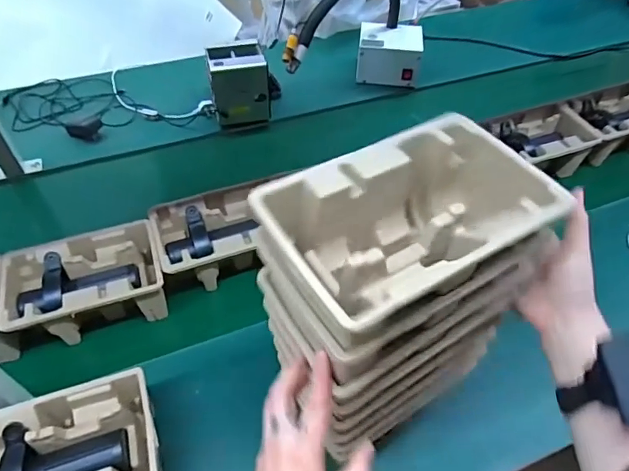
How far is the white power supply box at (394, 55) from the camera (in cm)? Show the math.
Edge pixels: (357, 53), (423, 53)
Actual size ~ 16.8 cm
Size in pixels = 423 - 357 = 66 px
Focal length ~ 470 px
Distance from the camera = focal length * actual size / size in pixels = 470 * 16.8 / 66 = 119.6 cm
